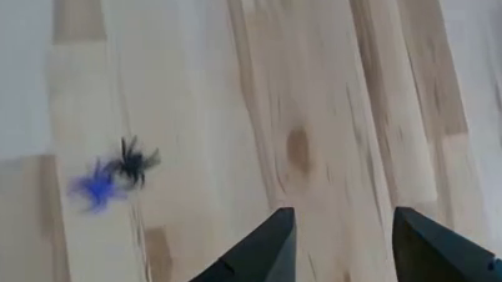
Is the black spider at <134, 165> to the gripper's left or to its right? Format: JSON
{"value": "left"}
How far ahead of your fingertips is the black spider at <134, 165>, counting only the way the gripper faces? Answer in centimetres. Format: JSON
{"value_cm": 14.7}
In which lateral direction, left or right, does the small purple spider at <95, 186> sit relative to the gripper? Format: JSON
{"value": "left"}
